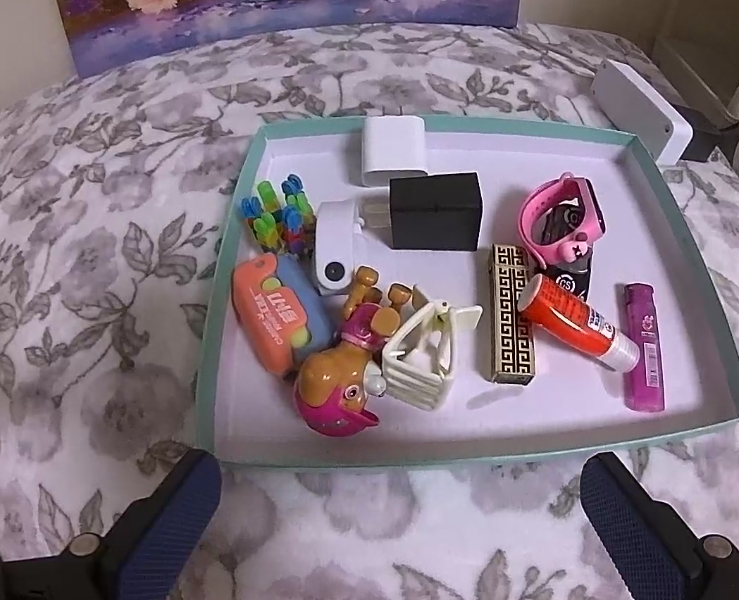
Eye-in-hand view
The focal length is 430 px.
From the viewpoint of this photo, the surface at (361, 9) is 425 mm away.
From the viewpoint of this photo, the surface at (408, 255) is 256 mm away.
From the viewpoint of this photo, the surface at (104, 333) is 244 mm away.
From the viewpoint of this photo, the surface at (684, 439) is 187 mm away.
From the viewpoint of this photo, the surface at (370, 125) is 267 mm away.
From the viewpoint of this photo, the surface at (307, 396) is 175 mm away.
